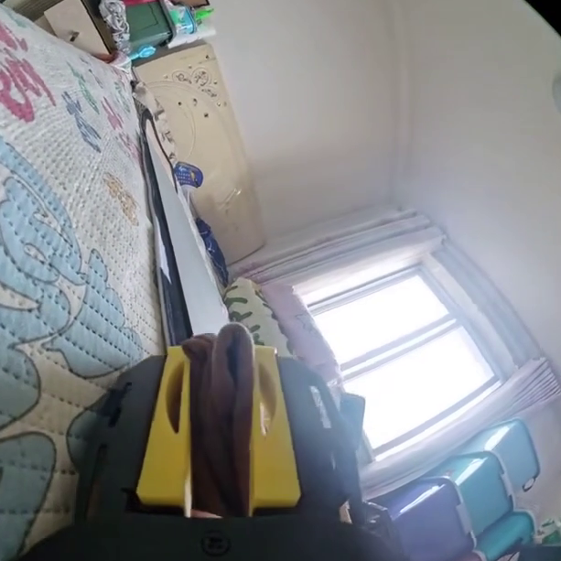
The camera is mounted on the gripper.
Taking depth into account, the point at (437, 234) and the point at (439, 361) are 5.5 ft apart.
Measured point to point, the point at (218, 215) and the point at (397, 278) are 8.0 ft apart.
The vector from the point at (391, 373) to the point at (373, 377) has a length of 0.7 ft.
